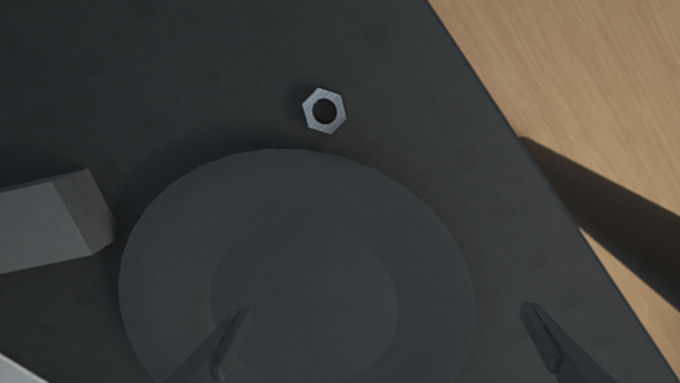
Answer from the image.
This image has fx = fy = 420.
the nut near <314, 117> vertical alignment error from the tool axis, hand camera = 39 millimetres up
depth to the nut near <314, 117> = 172 millimetres
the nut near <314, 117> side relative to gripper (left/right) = left
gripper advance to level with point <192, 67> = 94 millimetres
